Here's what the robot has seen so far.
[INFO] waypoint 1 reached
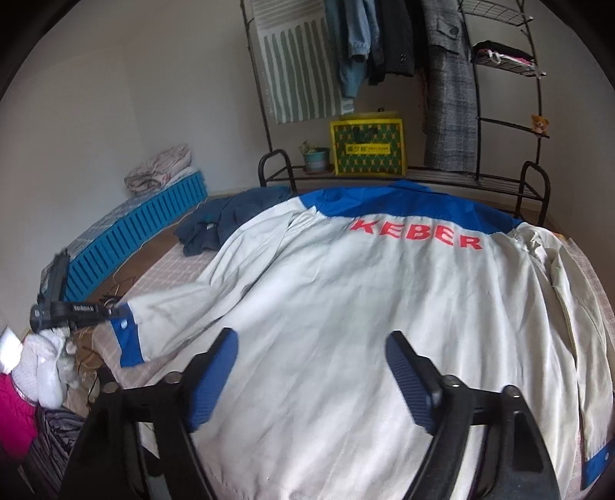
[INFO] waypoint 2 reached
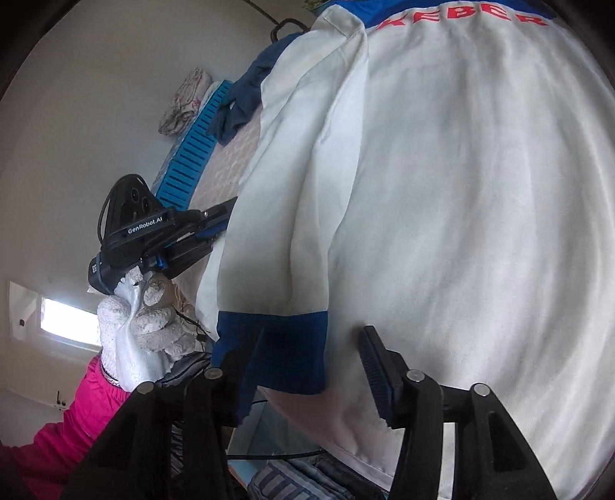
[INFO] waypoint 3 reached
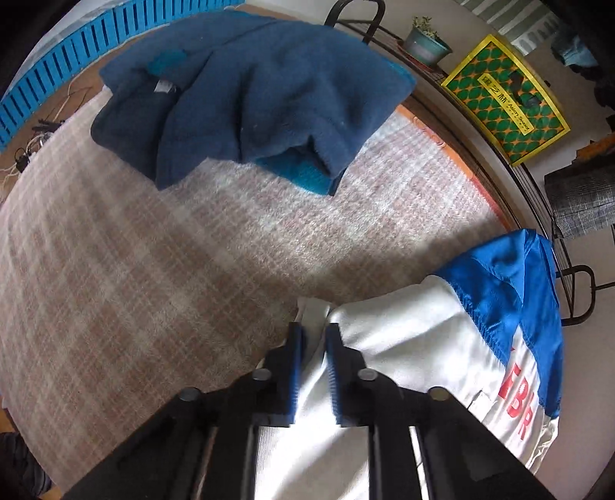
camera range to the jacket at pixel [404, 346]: 0.14 m
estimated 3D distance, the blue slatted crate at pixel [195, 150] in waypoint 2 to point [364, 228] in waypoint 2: 1.90 m
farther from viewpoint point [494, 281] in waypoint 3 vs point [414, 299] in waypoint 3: point [494, 281] in waypoint 3
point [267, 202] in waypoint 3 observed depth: 0.16 m
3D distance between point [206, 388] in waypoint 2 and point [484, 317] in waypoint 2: 0.12 m
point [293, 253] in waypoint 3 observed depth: 0.16 m
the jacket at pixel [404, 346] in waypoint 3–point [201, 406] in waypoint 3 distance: 0.13 m
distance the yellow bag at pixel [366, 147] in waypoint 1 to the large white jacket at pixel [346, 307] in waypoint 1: 0.89 m
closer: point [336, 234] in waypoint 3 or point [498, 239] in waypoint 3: point [336, 234] in waypoint 3
